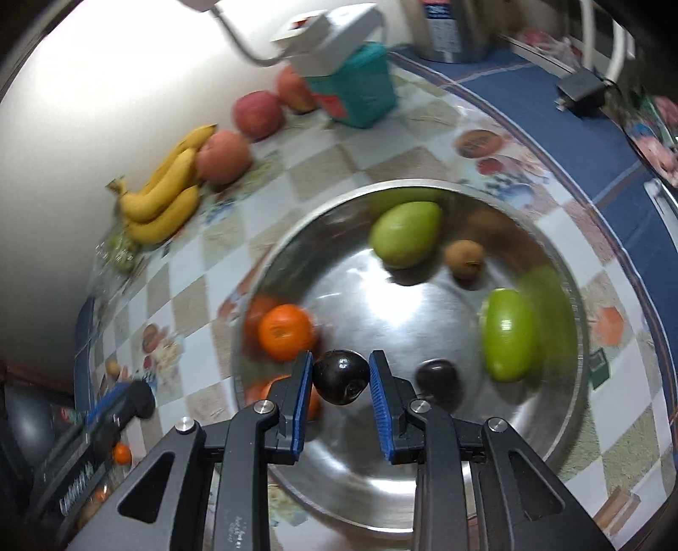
Along the camera's viewing axis, the large green fruit at (405, 239) is 6.2 inches out.
The dark cherry-like fruit at (437, 375) lies at roughly 5.3 inches from the camera.
The camera is separated from the elongated green fruit at (509, 335) by 4.6 inches.
From the viewpoint of this photo, the small brown fruit at (464, 260) is 5.8 inches away.
From the lens, the surface at (279, 329) is about 6.6 inches away.
